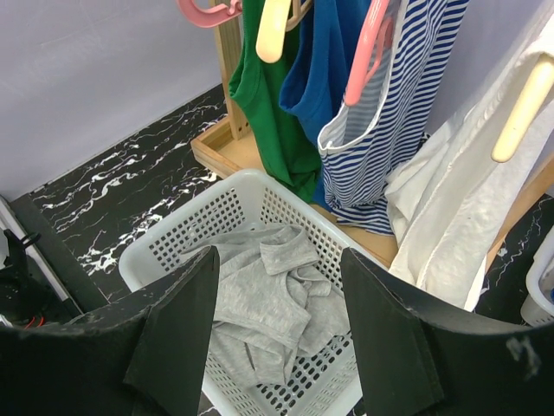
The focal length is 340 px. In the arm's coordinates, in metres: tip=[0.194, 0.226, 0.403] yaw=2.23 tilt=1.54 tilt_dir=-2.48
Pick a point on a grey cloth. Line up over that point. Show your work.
Grey cloth: pixel (280, 311)
Spot straight below the gripper: (292, 404)
Gap right in the image ≈ -0.012 m
Gap up in the image ≈ 0.098 m
Image right, in the arm's axes = (cos(yaw), sin(yaw)) = (cos(2.23), sin(2.23)) = (-0.612, 0.790)
Image up, in the arm's axes = (-sin(yaw), cos(yaw)) = (-0.790, -0.612)
Move = gap right × image right + gap up × image up = -0.012 × (-0.612, 0.790) + 0.098 × (-0.790, -0.612) = (-0.070, -0.069) m
New position = tip + move = (0.194, 0.226) + (-0.070, -0.069) = (0.124, 0.157) m
Distance to move = √((-0.070)² + (-0.069)²) = 0.098 m
Lined up before the move (within 0.02 m)? 0.098 ≥ 0.02, so no
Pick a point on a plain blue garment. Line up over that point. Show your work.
Plain blue garment: pixel (314, 86)
Spot straight below the gripper: (292, 404)
Gap right in the image ≈ 0.041 m
Gap up in the image ≈ 0.287 m
Image right, in the arm's axes = (cos(yaw), sin(yaw)) = (cos(2.23), sin(2.23)) = (-0.612, 0.790)
Image up, in the arm's axes = (-sin(yaw), cos(yaw)) = (-0.790, -0.612)
Move = gap right × image right + gap up × image up = 0.041 × (-0.612, 0.790) + 0.287 × (-0.790, -0.612) = (-0.252, -0.143) m
New position = tip + move = (0.194, 0.226) + (-0.252, -0.143) = (-0.058, 0.083) m
Distance to move = √((-0.252)² + (-0.143)²) = 0.290 m
Lined up before the move (within 0.02 m)? 0.290 ≥ 0.02, so no
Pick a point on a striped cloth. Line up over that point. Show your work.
Striped cloth: pixel (372, 136)
Spot straight below the gripper: (292, 404)
Gap right in the image ≈ 0.091 m
Gap up in the image ≈ 0.185 m
Image right, in the arm's axes = (cos(yaw), sin(yaw)) = (cos(2.23), sin(2.23)) = (-0.612, 0.790)
Image up, in the arm's axes = (-sin(yaw), cos(yaw)) = (-0.790, -0.612)
Move = gap right × image right + gap up × image up = 0.091 × (-0.612, 0.790) + 0.185 × (-0.790, -0.612) = (-0.202, -0.041) m
New position = tip + move = (0.194, 0.226) + (-0.202, -0.041) = (-0.008, 0.185) m
Distance to move = √((-0.202)² + (-0.041)²) = 0.206 m
Lined up before the move (within 0.02 m)? 0.206 ≥ 0.02, so no
